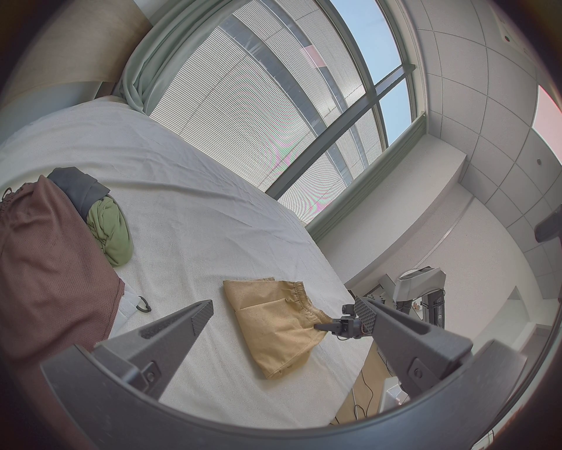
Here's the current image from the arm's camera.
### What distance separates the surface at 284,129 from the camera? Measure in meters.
1.22 meters

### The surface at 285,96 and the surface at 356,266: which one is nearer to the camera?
The surface at 285,96

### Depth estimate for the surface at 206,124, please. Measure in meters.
0.93 meters

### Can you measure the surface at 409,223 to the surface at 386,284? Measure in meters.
0.91 meters

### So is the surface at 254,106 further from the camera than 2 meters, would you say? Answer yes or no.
No

